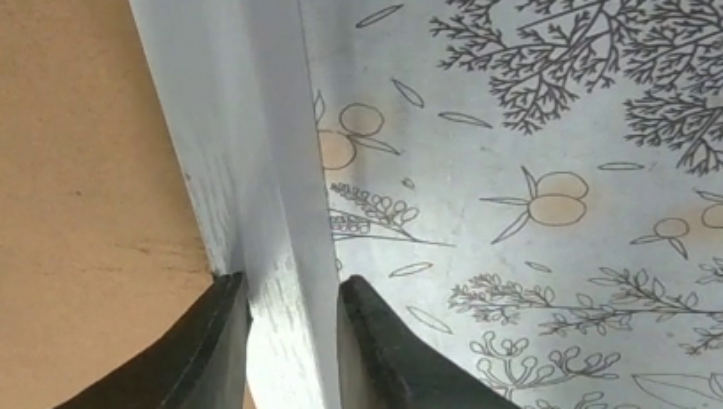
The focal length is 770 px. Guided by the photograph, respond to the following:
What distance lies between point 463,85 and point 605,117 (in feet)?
0.085

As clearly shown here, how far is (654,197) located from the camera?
15.3cm

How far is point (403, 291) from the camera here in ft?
0.603

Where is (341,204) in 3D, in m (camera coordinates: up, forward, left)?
(0.000, 0.166, 0.005)

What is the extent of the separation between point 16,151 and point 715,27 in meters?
0.127

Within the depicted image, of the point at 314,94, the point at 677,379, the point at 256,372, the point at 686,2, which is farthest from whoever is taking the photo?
the point at 677,379

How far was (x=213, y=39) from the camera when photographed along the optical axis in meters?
0.117

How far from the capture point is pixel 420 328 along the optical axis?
7.61 inches

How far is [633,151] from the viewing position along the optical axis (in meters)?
0.146

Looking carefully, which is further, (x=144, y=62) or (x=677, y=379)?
(x=677, y=379)

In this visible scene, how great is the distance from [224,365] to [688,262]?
10.3 centimetres

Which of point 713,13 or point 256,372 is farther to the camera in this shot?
point 256,372

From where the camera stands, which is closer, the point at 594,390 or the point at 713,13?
the point at 713,13

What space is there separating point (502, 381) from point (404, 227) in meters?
0.061

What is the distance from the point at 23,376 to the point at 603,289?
0.150 m

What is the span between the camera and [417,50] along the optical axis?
136mm

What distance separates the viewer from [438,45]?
0.443ft

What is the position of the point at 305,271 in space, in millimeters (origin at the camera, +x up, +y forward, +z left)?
(-13, 154, 12)

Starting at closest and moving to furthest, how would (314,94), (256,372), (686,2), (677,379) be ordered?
(686,2)
(314,94)
(256,372)
(677,379)

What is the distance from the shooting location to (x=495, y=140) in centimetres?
14.8

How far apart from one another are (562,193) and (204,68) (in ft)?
0.249

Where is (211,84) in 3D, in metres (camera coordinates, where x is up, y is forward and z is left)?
(0.020, 0.123, 0.025)

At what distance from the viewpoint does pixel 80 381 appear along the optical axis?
0.199 m
